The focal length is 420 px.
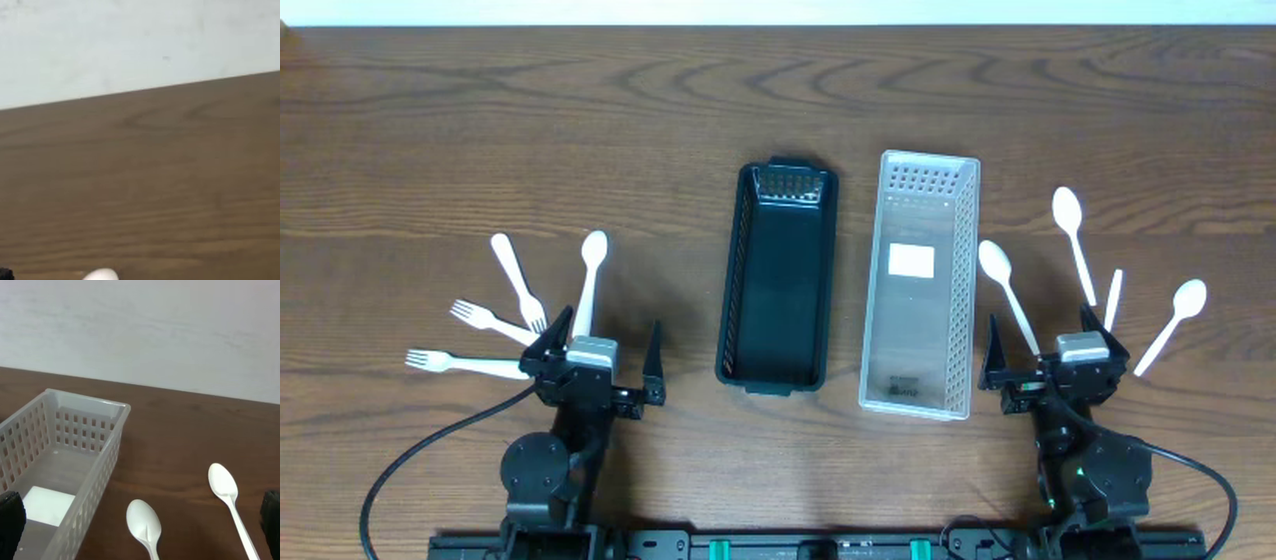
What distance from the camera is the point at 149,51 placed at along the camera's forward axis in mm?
594

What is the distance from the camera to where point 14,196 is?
0.443 meters

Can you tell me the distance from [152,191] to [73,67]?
0.895 ft

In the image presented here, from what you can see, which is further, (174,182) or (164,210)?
(174,182)

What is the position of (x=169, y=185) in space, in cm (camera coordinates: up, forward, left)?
(-4.5, 40.9, -3.0)

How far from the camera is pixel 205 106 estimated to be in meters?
0.544

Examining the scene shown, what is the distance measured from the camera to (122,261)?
336mm

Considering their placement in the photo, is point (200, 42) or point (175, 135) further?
point (200, 42)

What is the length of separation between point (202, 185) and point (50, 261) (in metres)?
0.151

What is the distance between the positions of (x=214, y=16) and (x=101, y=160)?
0.260 m

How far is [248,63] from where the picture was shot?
60.1 cm

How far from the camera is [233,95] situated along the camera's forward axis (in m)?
0.557

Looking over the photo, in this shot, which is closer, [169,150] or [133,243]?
[133,243]

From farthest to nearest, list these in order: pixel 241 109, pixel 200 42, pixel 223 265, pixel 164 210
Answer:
1. pixel 200 42
2. pixel 241 109
3. pixel 164 210
4. pixel 223 265

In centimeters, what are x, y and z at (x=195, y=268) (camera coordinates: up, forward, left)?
(-9.8, 31.5, -4.3)

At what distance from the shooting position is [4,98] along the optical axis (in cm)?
63.4

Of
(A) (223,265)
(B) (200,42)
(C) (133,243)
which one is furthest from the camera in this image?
(B) (200,42)

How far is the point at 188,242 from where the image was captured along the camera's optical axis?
33.9 cm

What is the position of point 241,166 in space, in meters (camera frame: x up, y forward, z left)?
(-0.027, 0.415, -0.104)

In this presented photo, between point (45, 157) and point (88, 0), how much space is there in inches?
8.53

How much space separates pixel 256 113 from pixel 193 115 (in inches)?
3.13

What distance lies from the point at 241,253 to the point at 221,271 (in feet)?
0.075

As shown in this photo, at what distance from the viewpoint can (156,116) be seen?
541mm
